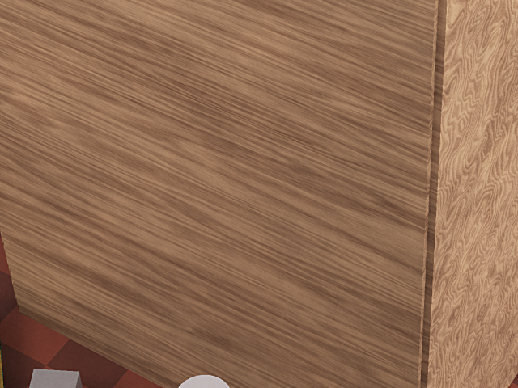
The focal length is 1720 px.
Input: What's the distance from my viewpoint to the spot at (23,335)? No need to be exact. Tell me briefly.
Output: That's 52 inches.
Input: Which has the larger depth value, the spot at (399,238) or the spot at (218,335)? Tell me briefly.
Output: Probably the spot at (218,335).
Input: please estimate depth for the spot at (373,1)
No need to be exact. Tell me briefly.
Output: I'd estimate 34 inches.
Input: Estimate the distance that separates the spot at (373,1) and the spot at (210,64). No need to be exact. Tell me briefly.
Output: Somewhere around 6 inches.
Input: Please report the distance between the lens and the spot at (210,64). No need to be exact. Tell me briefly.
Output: The spot at (210,64) sits about 39 inches away.
